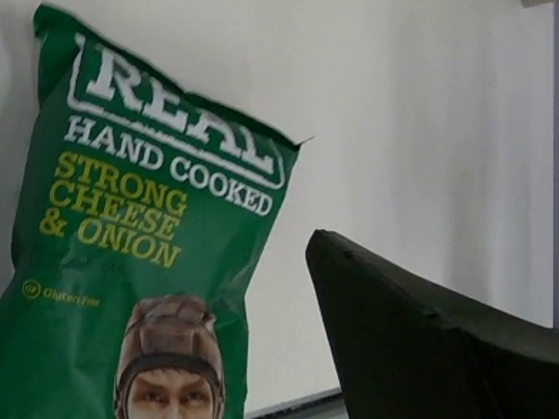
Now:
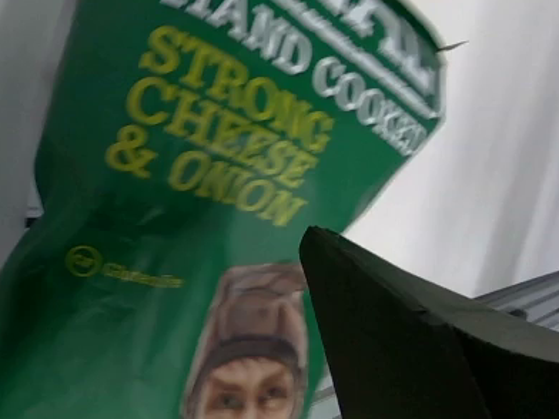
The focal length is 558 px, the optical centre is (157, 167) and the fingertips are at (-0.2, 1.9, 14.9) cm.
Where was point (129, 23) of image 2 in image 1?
[49, 153]
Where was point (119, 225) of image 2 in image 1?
[49, 265]
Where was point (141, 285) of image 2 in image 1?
[69, 303]
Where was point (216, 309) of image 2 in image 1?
[133, 328]
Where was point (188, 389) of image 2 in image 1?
[117, 381]
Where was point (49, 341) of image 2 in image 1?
[15, 342]
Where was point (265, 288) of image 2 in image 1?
[175, 316]
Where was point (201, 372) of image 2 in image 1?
[127, 371]
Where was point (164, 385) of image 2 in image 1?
[96, 374]
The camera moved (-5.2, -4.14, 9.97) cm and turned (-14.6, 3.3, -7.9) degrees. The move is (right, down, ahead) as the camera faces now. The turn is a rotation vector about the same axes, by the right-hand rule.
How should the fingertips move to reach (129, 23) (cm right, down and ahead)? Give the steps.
In image 1: (49, 153)
Lens distortion: small
Corrected for the turn = (49, 153) rotated by (14.6, -3.3, 7.9) degrees = (23, -12)
Shift in x = 23 − 129 = -106 px
Pixels from centre = 23 − 157 = -134 px
Depth = (focal length × move right − pixels from centre × move ahead) ÷ shift = (558 × (-5.2) − (-134) × 9.97) ÷ (-106) = (-2901.6 − (-1335.98)) ÷ (-106) = -1565.62 ÷ (-106) = 14.8 cm
Right of the camera = (x − centre x) × depth ÷ focal length = (129 − 157) × 14.8 ÷ 558 = -0.7 cm
Down from the camera = (y − centre y) × depth ÷ focal length = (23 − 167) × 14.8 ÷ 558 = -3.8 cm
Offset = (right, down, depth) − fingertips = (-0.7, -3.8, 14.8) − (-0.2, 1.9, 14.9) = (-0.5, -5.7, -0.1) cm
Would closing now pinch that exact spot? no
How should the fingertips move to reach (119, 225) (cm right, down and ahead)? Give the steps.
In image 1: (49, 265)
Lens distortion: small
Corrected for the turn = (49, 265) rotated by (14.6, -3.3, 7.9) degrees = (14, 104)
Shift in y = 104 − 225 = -121 px
Pixels from centre = 104 − 167 = -63 px
Depth = (focal length × move down − pixels from centre × move ahead) ÷ shift = (558 × (-4.14) − (-63) × 9.97) ÷ (-121) = (-2310.12 − (-628.11)) ÷ (-121) = -1682.01 ÷ (-121) = 13.9 cm
Right of the camera = (x − centre x) × depth ÷ focal length = (119 − 157) × 13.9 ÷ 558 = -0.9 cm
Down from the camera = (y − centre y) × depth ÷ focal length = (225 − 167) × 13.9 ÷ 558 = 1.4 cm
Offset = (right, down, depth) − fingertips = (-0.9, 1.4, 13.9) − (-0.2, 1.9, 14.9) = (-0.7, -0.5, -1.0) cm
Would closing now pinch that exact spot? maybe
